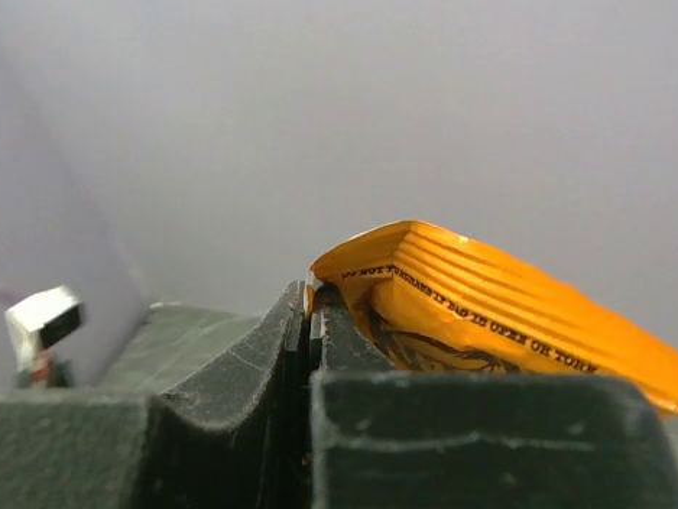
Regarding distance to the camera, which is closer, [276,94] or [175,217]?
[276,94]

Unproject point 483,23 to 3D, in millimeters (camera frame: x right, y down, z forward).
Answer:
(140, -223, 539)

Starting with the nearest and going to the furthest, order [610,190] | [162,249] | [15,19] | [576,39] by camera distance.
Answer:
[576,39] → [610,190] → [15,19] → [162,249]

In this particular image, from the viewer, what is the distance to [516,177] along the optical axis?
0.640 m

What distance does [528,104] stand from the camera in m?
0.577

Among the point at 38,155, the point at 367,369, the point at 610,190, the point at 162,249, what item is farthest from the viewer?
the point at 162,249

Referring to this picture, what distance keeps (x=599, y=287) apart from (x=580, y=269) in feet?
0.119

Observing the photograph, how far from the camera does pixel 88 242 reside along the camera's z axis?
962 millimetres

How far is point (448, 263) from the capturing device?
0.120m

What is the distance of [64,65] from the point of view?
769 mm

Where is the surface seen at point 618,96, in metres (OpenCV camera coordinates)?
(0.268, -0.152, 0.538)

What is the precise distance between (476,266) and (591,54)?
494mm

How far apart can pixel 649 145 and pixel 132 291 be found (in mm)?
884

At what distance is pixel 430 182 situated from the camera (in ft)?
2.262

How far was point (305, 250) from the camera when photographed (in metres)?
0.854

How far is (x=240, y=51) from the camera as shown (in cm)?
65.4

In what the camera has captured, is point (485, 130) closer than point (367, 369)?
No

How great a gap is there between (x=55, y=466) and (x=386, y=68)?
24.25 inches

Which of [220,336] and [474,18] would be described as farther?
[220,336]

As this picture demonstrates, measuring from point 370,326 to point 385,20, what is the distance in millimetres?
507

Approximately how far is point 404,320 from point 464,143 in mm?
541

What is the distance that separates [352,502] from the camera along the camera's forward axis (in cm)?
3.1

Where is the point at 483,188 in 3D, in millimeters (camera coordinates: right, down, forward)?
(170, -78, 667)
